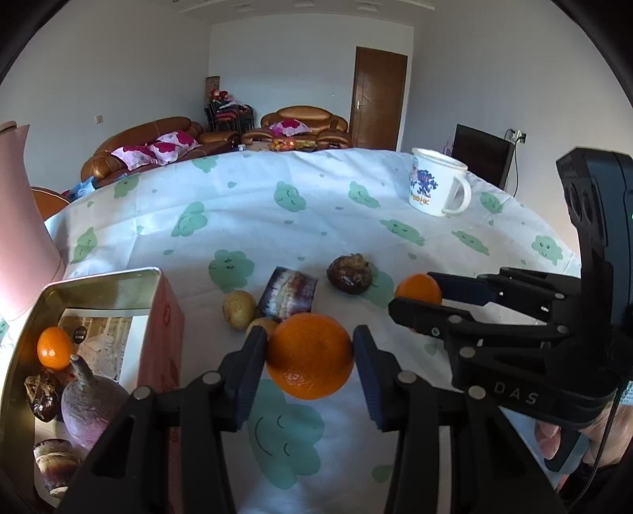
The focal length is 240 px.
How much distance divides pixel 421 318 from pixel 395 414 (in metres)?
0.07

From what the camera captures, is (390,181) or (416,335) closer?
(416,335)

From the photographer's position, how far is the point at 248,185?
33.7 cm

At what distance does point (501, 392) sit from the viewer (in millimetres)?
61

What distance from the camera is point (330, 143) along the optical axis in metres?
2.93

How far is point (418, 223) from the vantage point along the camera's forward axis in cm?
32.6

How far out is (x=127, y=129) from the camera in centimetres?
186.8

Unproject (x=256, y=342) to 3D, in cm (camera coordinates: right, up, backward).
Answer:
(-2.3, -3.2, -10.1)

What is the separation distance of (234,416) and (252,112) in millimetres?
4435

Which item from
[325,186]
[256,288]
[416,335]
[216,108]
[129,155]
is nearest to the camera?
[416,335]

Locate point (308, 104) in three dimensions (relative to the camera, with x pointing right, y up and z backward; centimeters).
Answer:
(-1.7, 279.1, -339.1)

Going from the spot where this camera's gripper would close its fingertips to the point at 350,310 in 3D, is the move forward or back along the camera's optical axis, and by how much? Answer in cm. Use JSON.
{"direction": "forward", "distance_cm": 6.3}

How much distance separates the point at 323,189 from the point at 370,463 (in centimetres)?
35.9

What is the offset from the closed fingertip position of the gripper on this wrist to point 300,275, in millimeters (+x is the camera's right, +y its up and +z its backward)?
(-7, 31, -39)

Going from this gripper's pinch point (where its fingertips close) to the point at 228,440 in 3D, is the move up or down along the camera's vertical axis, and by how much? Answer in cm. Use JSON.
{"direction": "down", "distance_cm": 6.3}

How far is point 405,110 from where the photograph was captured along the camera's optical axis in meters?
3.30

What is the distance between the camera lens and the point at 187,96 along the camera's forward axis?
8.926 feet

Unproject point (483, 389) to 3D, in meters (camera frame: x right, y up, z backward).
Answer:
(0.061, -0.042, -0.061)

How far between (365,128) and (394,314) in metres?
4.34

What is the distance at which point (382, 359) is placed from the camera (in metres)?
0.09

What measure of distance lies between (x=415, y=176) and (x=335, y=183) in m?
0.14

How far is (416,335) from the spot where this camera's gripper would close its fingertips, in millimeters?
98

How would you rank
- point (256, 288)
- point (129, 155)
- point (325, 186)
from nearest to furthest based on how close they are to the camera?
point (256, 288), point (325, 186), point (129, 155)

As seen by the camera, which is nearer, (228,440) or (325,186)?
(228,440)

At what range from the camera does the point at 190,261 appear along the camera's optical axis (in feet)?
0.75

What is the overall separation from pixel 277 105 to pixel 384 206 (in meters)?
4.15
